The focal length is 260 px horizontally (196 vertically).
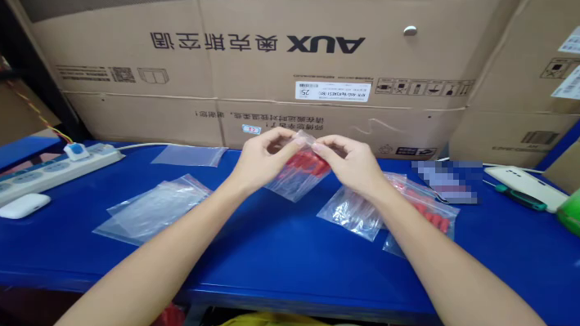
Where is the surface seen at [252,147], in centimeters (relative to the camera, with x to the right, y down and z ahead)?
(-5.3, -2.9, 37.4)

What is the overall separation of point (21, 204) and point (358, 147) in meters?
0.57

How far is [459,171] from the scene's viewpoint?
59.5cm

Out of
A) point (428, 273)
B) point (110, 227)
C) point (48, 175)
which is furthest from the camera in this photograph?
point (48, 175)

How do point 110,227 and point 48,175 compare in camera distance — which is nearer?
point 110,227

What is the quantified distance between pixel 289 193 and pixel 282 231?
0.08 meters

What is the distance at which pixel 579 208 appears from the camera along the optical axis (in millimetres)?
422

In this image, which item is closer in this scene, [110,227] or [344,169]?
[344,169]

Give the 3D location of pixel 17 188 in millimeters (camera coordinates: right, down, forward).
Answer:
(-486, 60, 474)

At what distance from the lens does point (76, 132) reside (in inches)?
25.79

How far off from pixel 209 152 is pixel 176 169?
0.308ft

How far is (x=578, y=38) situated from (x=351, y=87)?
377 millimetres

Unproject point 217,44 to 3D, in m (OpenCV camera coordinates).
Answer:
(-0.132, -0.285, 0.452)

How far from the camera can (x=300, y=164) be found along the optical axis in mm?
417

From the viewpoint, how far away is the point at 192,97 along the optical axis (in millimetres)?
549

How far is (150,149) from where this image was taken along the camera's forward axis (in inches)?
25.15

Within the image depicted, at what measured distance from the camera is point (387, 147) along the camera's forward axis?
61.0 centimetres

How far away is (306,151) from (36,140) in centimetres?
72.2

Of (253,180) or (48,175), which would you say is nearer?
(253,180)

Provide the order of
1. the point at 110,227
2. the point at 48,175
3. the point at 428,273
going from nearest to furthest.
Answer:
the point at 428,273 → the point at 110,227 → the point at 48,175

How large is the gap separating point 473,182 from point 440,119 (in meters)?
0.19

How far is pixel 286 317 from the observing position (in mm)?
431

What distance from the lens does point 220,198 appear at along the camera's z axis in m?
0.34
